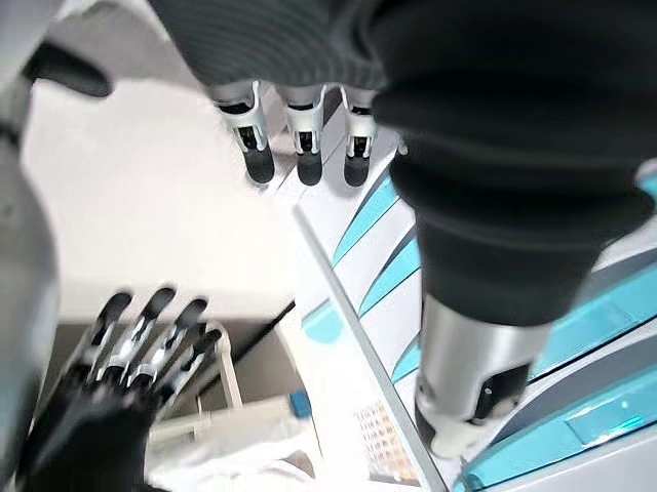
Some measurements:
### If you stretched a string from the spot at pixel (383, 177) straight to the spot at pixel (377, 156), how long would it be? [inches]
1.8 inches.

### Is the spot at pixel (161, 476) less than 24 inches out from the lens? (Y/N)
N.

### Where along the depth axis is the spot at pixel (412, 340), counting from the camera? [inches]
17.8 inches.

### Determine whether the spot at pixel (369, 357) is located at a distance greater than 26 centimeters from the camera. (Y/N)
Y.

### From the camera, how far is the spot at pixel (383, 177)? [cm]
52.8 centimeters.

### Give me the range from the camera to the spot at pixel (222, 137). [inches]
30.0 inches.

